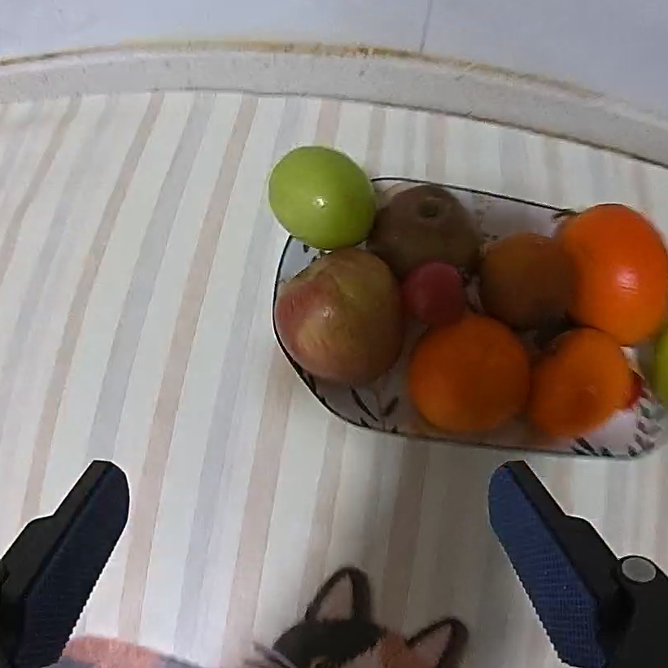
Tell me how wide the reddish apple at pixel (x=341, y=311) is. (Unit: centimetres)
About 6.1 cm

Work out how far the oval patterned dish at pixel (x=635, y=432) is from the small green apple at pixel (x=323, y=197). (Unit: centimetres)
About 22.6 cm

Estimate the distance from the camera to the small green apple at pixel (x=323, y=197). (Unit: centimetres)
About 24.1 cm

